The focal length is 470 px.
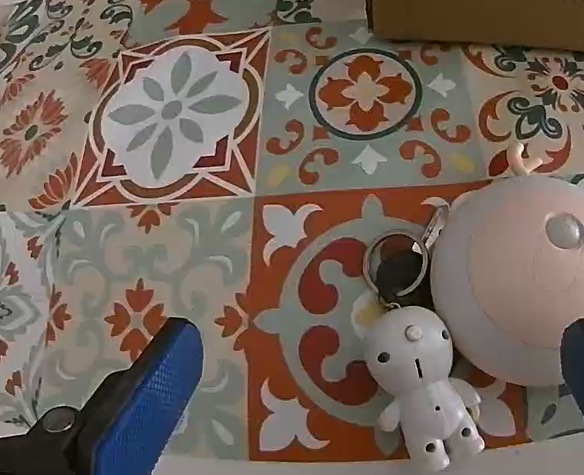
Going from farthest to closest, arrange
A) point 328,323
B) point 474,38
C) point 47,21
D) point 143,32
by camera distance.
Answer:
1. point 47,21
2. point 143,32
3. point 474,38
4. point 328,323

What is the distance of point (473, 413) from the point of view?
0.438 ft

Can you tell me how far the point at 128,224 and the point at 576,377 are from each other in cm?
17.4

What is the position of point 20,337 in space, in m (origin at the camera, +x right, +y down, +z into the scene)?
(-0.123, 0.046, 0.183)

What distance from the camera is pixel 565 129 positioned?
0.17m

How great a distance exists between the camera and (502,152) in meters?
0.17

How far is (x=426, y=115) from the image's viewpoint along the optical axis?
0.614 feet

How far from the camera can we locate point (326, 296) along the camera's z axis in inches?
6.52

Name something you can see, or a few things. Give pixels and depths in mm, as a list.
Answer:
- white figure keychain [425, 378]: 126 mm
- pink round deer toy [533, 285]: 121 mm

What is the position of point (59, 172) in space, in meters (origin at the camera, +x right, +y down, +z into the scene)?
(-0.118, -0.029, 0.215)

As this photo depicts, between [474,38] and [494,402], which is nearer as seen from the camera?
[494,402]

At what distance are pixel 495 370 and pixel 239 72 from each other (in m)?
0.17

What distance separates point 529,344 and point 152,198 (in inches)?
6.12

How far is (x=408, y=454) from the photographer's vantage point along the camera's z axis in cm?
12.8

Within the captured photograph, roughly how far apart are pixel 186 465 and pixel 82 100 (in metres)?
0.19

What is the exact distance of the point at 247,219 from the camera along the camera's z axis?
0.18 m

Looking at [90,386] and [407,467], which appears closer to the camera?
[407,467]

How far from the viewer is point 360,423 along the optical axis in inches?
5.74
